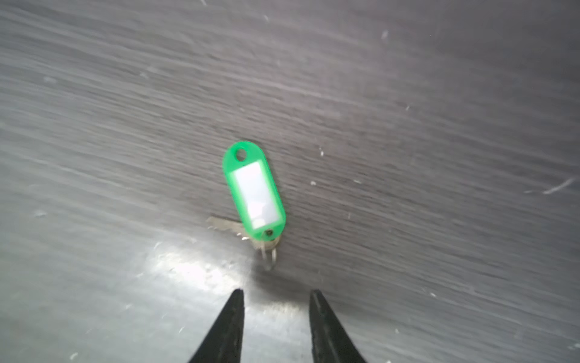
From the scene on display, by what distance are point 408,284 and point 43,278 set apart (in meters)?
0.208

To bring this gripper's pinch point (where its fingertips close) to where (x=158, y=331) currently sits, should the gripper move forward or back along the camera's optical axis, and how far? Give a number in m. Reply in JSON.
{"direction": "forward", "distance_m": 0.023}

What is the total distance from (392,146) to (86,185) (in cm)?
16.5

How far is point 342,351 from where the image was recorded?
0.058 metres

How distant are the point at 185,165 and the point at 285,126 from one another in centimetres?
5.6

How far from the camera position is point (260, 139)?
0.103 meters

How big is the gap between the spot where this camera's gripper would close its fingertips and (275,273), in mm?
15

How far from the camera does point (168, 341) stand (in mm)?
117

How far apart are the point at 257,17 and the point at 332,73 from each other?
0.044 metres

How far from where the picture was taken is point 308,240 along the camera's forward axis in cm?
10.5

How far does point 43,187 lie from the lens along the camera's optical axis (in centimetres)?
11.7

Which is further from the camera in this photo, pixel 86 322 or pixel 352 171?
pixel 86 322

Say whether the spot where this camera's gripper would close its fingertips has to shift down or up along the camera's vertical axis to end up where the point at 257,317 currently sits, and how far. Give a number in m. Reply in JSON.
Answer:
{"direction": "down", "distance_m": 0.018}

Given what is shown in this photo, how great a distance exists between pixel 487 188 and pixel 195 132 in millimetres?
144

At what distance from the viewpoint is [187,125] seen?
0.106 metres

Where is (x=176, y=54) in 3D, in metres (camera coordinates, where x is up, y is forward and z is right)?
(0.062, 0.104, -0.051)

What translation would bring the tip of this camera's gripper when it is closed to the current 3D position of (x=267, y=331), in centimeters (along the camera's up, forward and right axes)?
(-2.5, 1.6, -0.4)

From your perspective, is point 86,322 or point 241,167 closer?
point 241,167

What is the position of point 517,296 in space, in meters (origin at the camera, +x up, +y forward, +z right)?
(-0.050, 0.097, 0.116)

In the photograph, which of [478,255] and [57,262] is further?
[57,262]

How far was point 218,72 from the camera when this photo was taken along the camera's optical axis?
102 millimetres

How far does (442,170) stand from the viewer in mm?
96

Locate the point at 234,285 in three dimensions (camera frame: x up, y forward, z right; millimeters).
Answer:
(-51, 111, -23)

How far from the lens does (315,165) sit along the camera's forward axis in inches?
3.99

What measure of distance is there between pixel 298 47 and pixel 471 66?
0.079m
